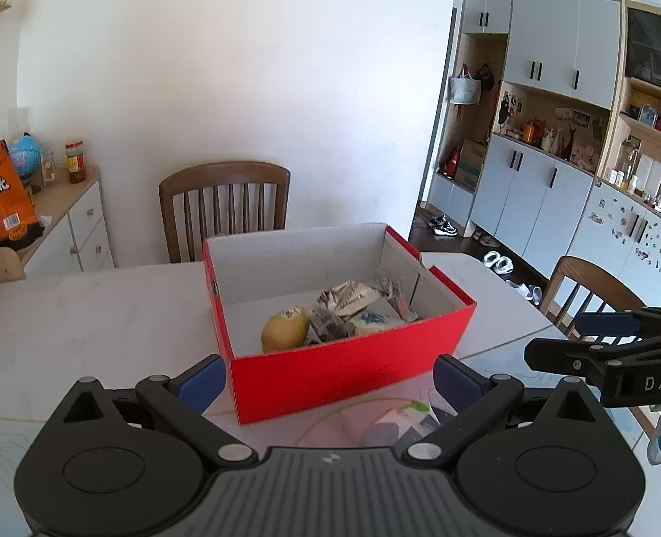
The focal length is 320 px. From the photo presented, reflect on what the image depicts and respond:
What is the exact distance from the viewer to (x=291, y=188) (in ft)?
3.818

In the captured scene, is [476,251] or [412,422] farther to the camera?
[476,251]

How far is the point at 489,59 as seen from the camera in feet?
7.554

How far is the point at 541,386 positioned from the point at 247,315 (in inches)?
17.29

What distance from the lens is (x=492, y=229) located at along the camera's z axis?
7.731ft

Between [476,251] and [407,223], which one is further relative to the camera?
[476,251]

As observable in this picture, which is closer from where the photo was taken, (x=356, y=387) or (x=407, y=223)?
(x=356, y=387)

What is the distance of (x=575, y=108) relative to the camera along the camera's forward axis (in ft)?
5.433

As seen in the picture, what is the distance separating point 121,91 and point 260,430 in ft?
3.460

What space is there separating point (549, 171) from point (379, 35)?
1.548 meters

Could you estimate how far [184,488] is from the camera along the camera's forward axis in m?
0.043

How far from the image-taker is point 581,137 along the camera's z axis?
1657 mm

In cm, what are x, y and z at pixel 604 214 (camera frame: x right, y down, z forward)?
(164.0, -34.1, 139.5)

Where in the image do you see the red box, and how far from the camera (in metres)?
[347,372], 0.302 metres

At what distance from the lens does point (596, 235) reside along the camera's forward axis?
4.829 ft

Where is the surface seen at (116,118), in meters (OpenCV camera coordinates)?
(-0.695, -0.497, 0.798)

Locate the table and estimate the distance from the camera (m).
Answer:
[96,312], 0.386 m

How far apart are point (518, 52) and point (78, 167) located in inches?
106.80

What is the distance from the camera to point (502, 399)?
2.99 inches
